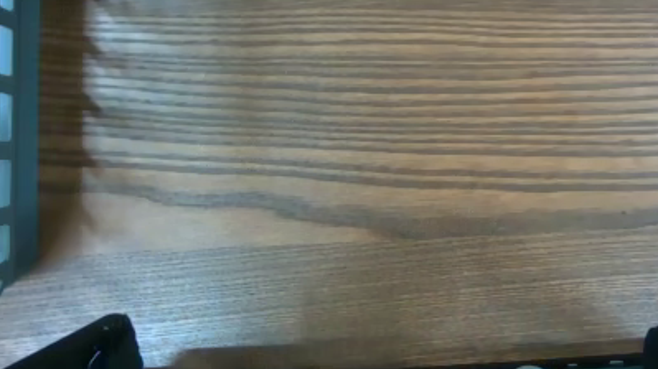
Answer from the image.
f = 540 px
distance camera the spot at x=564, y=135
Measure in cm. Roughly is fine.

Around 33 cm.

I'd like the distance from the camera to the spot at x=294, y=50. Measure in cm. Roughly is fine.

Around 35 cm.

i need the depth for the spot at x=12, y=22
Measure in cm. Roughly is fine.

Around 32 cm.

